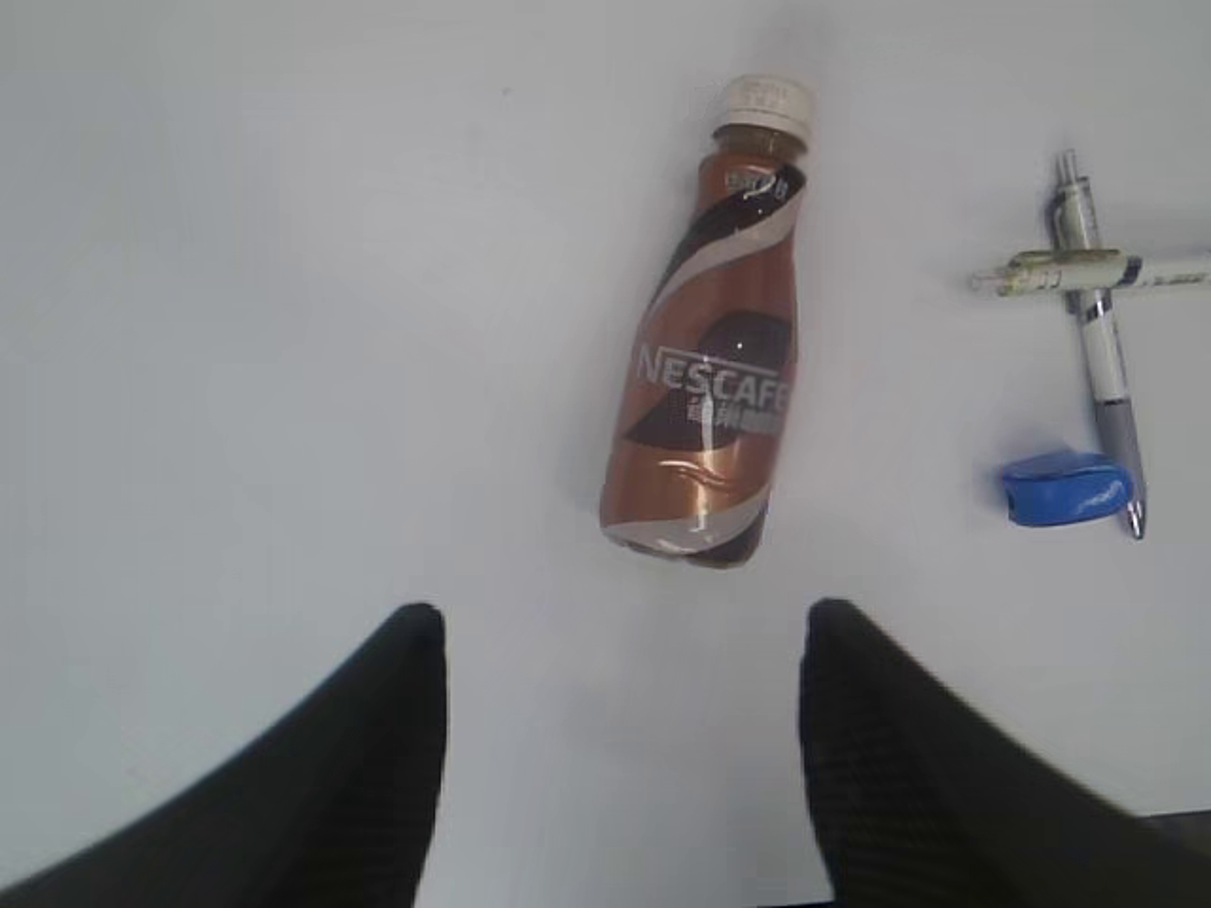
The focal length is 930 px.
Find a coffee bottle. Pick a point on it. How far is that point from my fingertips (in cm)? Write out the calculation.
Where the fingertips would meet: at (623, 668), depth ≈ 12.0 cm
Coffee bottle: at (712, 377), depth ≈ 30.2 cm
Ahead = object depth − fingertip depth = 30.2 − 12.0 = 18.2 cm
Right of the fingertips ≈ 3.2 cm
Down from the fingertips ≈ -4.7 cm
Straight-line distance = √(ahead² + right² + down²) = √(18.2² + 3.2² + (-4.7)²) = 19.1 cm
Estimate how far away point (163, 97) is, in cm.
34.6
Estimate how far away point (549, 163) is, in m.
0.350
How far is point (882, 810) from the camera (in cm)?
9.1
